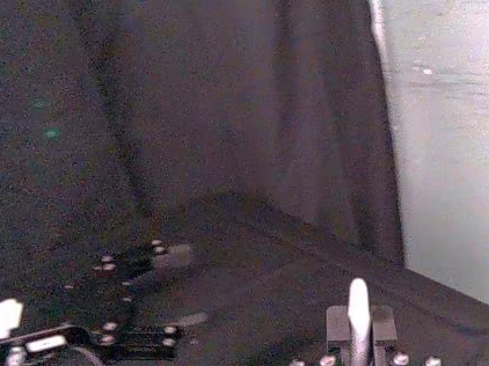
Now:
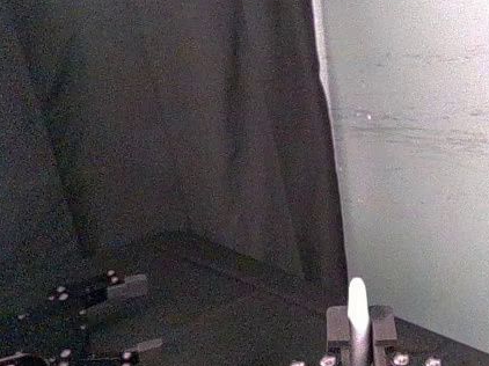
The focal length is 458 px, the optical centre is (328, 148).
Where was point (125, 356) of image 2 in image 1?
[168, 330]
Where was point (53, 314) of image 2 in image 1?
[99, 285]
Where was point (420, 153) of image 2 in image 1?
[483, 110]
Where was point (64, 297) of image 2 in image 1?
[110, 267]
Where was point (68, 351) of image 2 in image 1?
[112, 324]
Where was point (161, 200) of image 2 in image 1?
[215, 161]
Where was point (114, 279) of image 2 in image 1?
[158, 249]
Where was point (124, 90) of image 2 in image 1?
[173, 50]
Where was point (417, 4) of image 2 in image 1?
out of view
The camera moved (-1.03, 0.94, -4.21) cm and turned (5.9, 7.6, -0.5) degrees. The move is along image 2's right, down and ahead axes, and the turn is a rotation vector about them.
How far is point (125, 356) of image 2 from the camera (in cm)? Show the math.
Match in image 1: (168, 330)
Lens distortion: small
Without the rotation = (168, 330) rotated by (-5.9, -7.6, 0.5) degrees = (84, 399)
Disparity in y = 399 − 356 = 43 px
Pixels from centre = 399 − 148 = 251 px
Depth = (focal length × move down − pixels from centre × move ahead) ÷ disparity = (458 × 0.94 − 251 × (-4.21)) ÷ 43 = (430.52 − (-1056.71)) ÷ 43 = 1487.23 ÷ 43 = 34.6 cm
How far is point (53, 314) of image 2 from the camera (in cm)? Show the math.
Match in image 1: (99, 285)
Lens distortion: small
Without the rotation = (99, 285) rotated by (-5.9, -7.6, 0.5) degrees = (4, 350)
Disparity in x = 4 − 53 = -49 px
Pixels from centre = 4 − 328 = -324 px
Depth = (focal length × move right − pixels from centre × move ahead) ÷ disparity = (458 × (-1.03) − (-324) × (-4.21)) ÷ (-49) = (-471.74 − 1364.04) ÷ (-49) = -1835.78 ÷ (-49) = 37.5 cm
